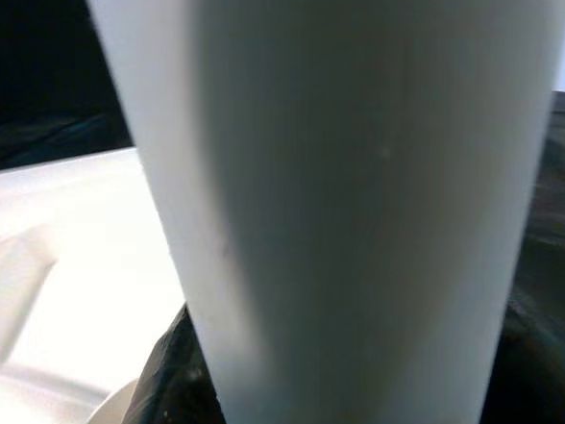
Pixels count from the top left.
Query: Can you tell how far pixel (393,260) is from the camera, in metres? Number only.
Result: 0.051
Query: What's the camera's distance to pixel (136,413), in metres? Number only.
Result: 0.059
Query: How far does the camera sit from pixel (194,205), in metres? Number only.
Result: 0.054
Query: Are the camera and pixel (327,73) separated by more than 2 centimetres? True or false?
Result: true
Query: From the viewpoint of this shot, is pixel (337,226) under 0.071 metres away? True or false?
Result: true
